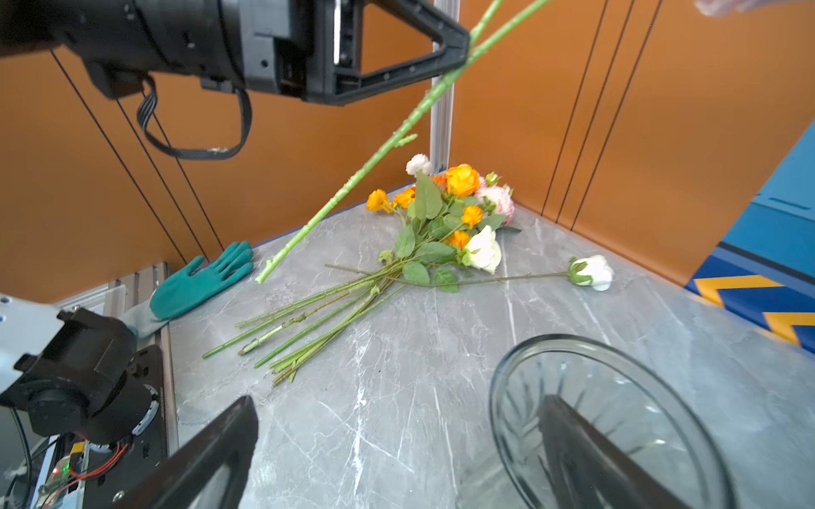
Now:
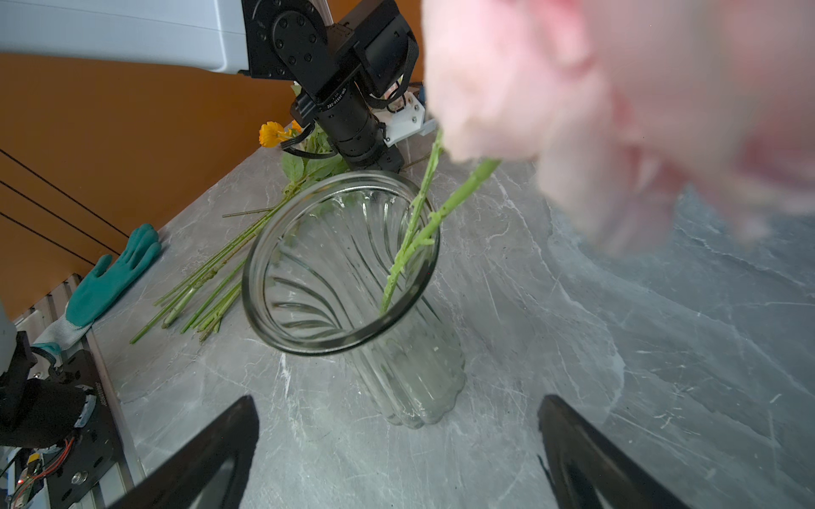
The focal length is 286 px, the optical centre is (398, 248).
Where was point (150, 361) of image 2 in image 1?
[217, 386]
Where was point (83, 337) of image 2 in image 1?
[158, 331]
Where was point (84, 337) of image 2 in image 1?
[159, 332]
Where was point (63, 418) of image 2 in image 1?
[127, 419]
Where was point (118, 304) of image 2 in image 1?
[198, 310]
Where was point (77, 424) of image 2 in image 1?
[134, 430]
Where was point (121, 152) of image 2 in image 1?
[252, 175]
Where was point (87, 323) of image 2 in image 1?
[166, 318]
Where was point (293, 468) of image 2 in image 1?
out of view
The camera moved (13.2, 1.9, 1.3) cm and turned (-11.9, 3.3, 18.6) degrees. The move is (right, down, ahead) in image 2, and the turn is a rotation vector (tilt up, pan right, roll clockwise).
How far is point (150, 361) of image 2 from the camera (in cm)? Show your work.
Same point in image 1: (217, 386)
Lens distortion: small, but non-square pixels can throw off triangulation
Depth ≈ 39.5 cm
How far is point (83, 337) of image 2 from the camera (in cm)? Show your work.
Same point in image 1: (158, 331)
Lens distortion: small
With the camera's turn undone = (158, 331) rotated by (11.9, -3.3, -18.6) degrees = (175, 345)
Shift in x = 175 − 83 = 92 px
Pixels from centre = 175 − 398 = -223 px
Depth = (focal length × move right − pixels from centre × move ahead) / shift = (286 × 13.2 − (-223) × 1.3) / 92 = (3775.2 − (-289.9)) / 92 = 4065.1 / 92 = 44.2 cm
